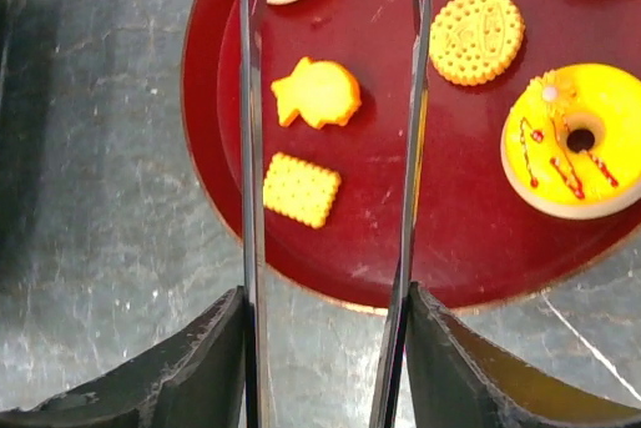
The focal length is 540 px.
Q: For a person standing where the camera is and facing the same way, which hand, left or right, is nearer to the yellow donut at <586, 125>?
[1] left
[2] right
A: 2
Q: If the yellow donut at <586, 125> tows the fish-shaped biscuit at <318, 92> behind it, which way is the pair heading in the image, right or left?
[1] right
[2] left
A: 1
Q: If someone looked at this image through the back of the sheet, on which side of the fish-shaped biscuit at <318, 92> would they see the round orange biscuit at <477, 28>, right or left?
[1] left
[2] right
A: 1
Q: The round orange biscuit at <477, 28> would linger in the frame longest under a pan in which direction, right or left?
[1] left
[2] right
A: 2
